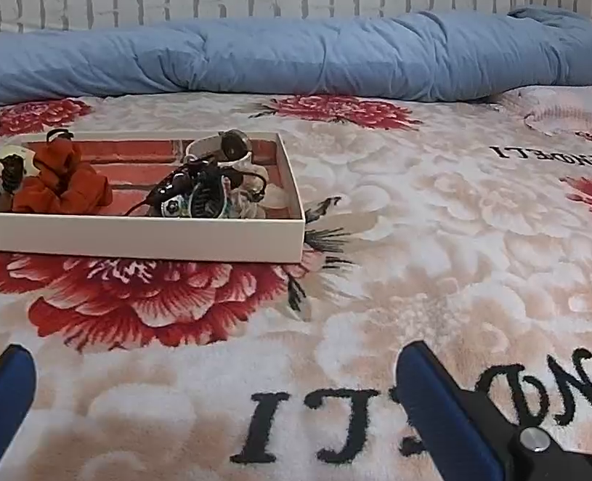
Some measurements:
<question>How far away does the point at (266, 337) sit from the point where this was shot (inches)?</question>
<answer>~10.1 in</answer>
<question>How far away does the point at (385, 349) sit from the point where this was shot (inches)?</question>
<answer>~10.0 in</answer>
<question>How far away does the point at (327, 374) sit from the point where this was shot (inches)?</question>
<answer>~9.2 in</answer>
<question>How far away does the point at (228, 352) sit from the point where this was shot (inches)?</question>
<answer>~9.5 in</answer>
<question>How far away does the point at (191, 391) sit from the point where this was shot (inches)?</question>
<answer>~8.3 in</answer>
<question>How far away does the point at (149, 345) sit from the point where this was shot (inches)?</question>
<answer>~9.4 in</answer>
